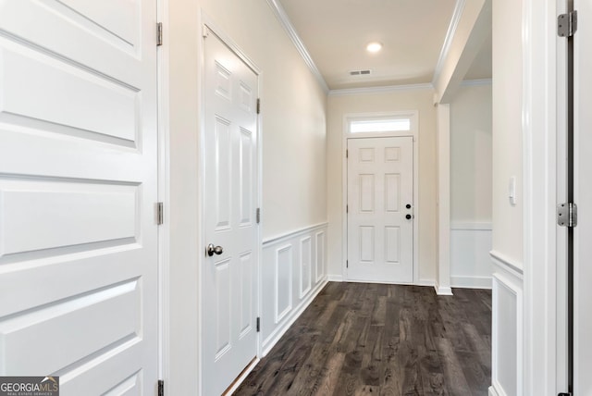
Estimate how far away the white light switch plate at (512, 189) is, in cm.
168.1
